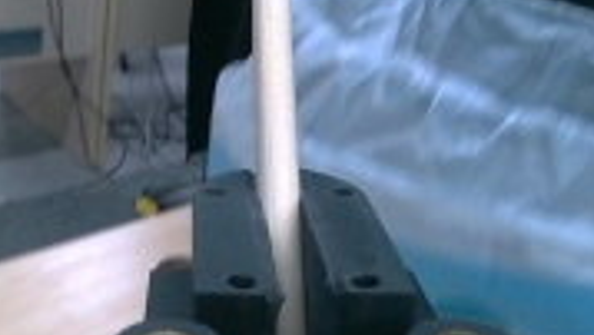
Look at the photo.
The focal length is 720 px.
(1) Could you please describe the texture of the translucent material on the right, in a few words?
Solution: Wrinkled, shiny and plastic-like
(2) does the spot at (559, 150) sit closer to the lens than the surface at (74, 51) does
Return a boolean.
Solution: True
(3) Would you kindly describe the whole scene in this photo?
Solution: A dark two-fingered gripper holds a pale, wood-coloured rod upright in the middle of the view. To the right is something covered in translucent, wrinkled plastic with a blue area below it, and to the left is a light wooden surface. Loose cables and a small yellow item can be seen on the floor in the blurry background.
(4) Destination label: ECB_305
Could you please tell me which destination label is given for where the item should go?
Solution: ECB_305
(5) Let me know the depth of the surface at (124, 31). (Unit: inches)
Solution: About 69.9 in.
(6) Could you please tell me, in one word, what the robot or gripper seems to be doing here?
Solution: Gripping
(7) How far away does the surface at (569, 257) sit from the point where this was shot? (Unit: inches)
Solution: About 10.1 in.
